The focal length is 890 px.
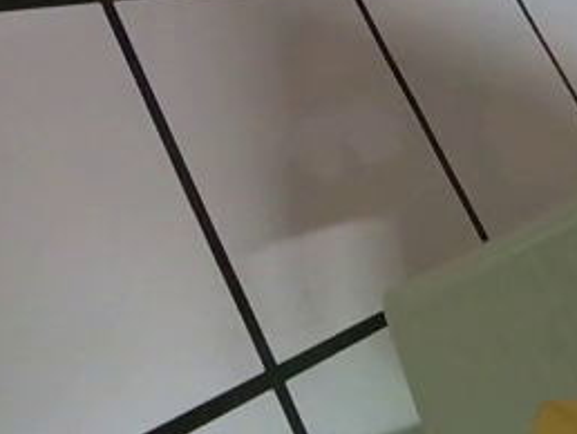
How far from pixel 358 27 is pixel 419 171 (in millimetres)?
49

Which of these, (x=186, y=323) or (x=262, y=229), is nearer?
(x=186, y=323)

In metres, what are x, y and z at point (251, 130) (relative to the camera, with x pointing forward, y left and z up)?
(0.230, 0.010, 0.022)

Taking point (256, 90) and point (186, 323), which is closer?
point (186, 323)

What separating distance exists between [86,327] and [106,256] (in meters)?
0.02

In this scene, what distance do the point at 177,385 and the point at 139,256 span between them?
0.03 meters

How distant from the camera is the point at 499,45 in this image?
1.093ft

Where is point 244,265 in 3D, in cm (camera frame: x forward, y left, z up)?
(21.2, 1.1, -1.1)

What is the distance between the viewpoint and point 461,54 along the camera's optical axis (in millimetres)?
313

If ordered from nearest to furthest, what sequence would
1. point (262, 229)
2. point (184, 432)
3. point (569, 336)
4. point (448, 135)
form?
1. point (569, 336)
2. point (184, 432)
3. point (262, 229)
4. point (448, 135)

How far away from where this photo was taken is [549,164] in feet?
1.05

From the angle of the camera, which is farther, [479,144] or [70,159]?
[479,144]

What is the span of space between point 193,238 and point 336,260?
4.4 centimetres

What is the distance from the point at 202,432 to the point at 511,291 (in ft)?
0.22

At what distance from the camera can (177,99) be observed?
0.711 feet

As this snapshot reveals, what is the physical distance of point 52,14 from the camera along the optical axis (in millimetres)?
200

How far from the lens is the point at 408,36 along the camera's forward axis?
29.5cm

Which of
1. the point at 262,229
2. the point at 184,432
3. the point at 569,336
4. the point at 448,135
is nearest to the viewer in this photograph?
the point at 569,336

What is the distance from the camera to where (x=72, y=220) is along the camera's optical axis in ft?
0.60

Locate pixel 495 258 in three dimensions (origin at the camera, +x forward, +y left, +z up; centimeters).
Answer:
(17.4, -3.8, -0.7)

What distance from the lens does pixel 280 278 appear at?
21.8cm

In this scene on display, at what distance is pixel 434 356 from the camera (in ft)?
0.59
